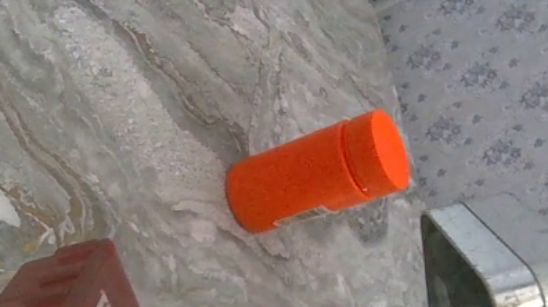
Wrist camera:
(1) Planning a pinch grasp on the orange plastic pill bottle: how wide is it?
A) 14.1 cm
B) 4.9 cm
C) 8.3 cm
Solution: B)
(2) The orange plastic pill bottle length?
A) 11.7 cm
B) 6.7 cm
Solution: A)
(3) What is the distance between the camera and the orange plastic pill bottle?
A) 106.9 cm
B) 31.3 cm
C) 47.2 cm
D) 71.0 cm
Solution: B)
